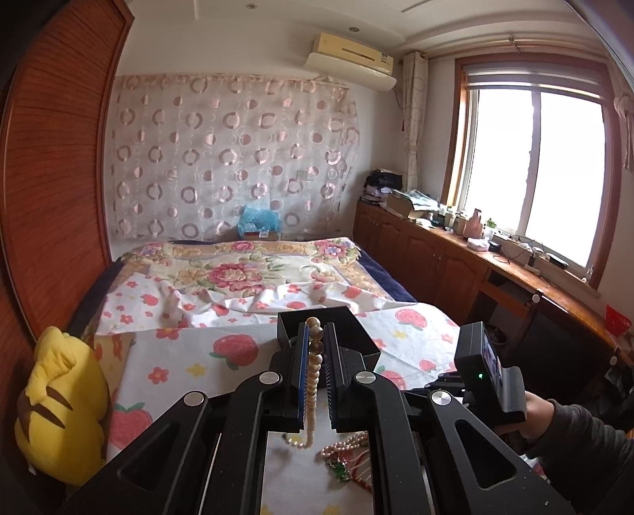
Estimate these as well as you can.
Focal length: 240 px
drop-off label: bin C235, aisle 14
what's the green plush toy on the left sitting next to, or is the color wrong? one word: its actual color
Yellow
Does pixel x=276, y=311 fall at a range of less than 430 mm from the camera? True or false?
False
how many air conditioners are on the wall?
Just one
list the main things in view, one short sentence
A bed with printed covers, a bead string in a gripper, an open box, a plush toy, an air conditioner, a window and a long wooden counter.
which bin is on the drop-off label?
Bin C235
